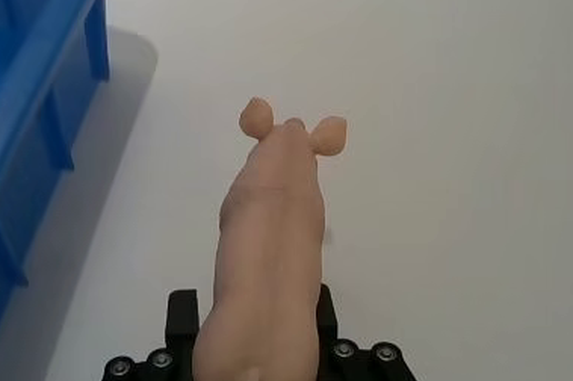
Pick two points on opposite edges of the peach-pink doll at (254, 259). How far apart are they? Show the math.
Actual size ~ 2.7 cm
Opposite edges: (217, 253), (321, 272)
Size in the image = sqrt((321 - 217)**2 + (272 - 253)**2) = 106 px
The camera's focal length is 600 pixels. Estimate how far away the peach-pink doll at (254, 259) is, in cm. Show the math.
Depth = focal length * actual size / size in the image = 600 * 2.7 / 106 = 15.3 cm
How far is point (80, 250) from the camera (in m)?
0.208
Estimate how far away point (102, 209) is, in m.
0.219
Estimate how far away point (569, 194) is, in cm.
24.6
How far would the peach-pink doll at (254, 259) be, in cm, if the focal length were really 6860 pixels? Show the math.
Depth = focal length * actual size / size in the image = 6860 * 2.7 / 106 = 174.7 cm
